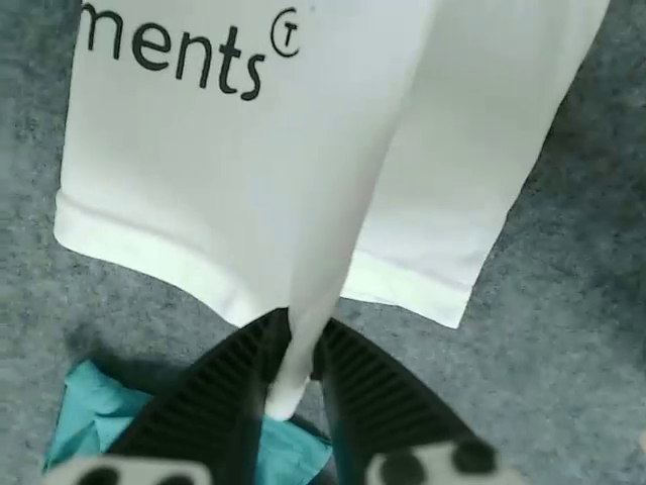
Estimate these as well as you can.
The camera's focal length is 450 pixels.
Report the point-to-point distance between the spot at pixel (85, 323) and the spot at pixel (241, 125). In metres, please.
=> 0.112 m
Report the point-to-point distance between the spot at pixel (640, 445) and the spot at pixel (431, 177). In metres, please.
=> 0.181 m
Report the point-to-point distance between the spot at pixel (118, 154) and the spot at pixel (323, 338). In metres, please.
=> 0.099 m
